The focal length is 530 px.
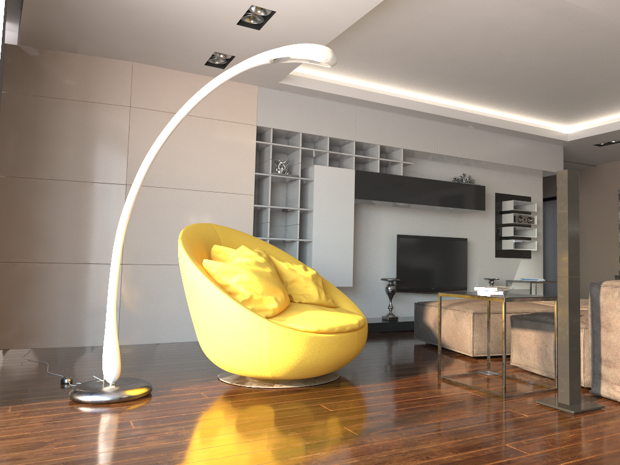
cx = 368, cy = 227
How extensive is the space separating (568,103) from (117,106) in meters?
4.86

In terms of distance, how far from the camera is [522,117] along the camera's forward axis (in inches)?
273

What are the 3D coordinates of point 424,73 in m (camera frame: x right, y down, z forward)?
(0.57, -1.56, 5.42)

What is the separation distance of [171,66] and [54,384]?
2.94 m

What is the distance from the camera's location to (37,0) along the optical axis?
367cm

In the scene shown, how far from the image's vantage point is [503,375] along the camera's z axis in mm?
2994

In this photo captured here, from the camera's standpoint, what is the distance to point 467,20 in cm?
424

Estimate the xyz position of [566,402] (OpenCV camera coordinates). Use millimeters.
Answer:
(1043, 924, 2811)

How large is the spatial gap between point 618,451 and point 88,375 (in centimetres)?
303

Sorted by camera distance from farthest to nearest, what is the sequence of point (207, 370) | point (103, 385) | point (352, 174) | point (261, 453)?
point (352, 174), point (207, 370), point (103, 385), point (261, 453)

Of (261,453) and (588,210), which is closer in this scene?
(261,453)

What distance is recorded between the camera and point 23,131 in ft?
14.5

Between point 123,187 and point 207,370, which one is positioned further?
point 123,187

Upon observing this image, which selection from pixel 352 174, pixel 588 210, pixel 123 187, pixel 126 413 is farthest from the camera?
pixel 588 210

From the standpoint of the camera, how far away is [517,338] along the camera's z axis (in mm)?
3799

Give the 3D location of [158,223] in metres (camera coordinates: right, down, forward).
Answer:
(-1.89, -0.03, 4.79)

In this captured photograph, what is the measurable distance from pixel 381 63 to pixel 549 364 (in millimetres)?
3189

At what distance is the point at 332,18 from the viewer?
3.84 metres

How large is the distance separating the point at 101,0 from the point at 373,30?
2037 mm

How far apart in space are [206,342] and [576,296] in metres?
2.05

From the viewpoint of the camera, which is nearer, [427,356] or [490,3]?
[490,3]

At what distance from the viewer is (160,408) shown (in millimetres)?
2649

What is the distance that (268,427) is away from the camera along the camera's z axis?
7.78 ft
